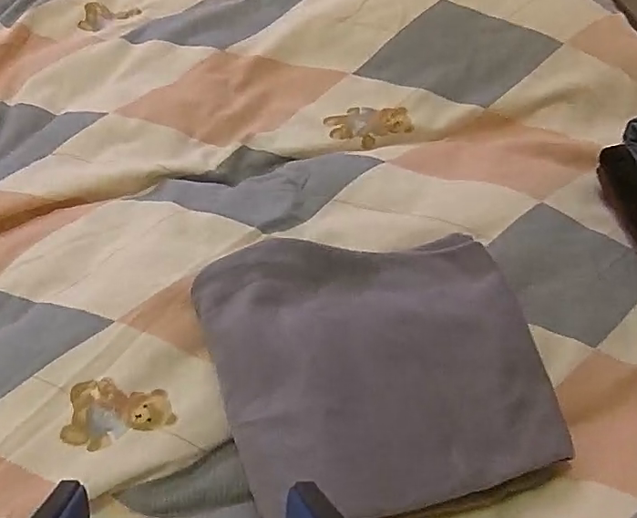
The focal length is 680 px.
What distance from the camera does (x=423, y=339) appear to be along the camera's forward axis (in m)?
0.467

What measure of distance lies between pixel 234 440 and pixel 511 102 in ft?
1.497

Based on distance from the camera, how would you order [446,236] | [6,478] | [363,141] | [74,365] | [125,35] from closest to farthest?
[6,478]
[74,365]
[446,236]
[363,141]
[125,35]

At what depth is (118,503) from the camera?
414mm

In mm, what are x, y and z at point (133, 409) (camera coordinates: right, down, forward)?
(-125, 102, 443)

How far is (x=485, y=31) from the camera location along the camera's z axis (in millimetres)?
706

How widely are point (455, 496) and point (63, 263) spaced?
0.350 metres

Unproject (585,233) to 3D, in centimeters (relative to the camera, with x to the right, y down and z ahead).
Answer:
(24.4, -2.8, 58.6)

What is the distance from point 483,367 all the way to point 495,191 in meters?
0.197

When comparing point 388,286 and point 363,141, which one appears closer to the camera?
point 388,286

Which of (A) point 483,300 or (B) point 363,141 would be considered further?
(B) point 363,141

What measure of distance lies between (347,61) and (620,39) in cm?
34.6

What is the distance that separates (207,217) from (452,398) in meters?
0.248

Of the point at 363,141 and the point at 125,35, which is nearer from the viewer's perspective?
the point at 363,141

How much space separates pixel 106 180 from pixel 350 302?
0.258 metres

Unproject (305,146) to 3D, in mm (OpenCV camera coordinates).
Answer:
(-10, -106, 639)

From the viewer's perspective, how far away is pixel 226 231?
54.9 cm

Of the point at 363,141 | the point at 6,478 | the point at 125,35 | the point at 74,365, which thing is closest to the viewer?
the point at 6,478

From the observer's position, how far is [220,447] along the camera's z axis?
446 millimetres

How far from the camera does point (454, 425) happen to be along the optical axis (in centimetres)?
43.4

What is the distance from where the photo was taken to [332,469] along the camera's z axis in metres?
0.400

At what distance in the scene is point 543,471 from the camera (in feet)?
1.455

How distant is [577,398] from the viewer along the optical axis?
0.491 metres
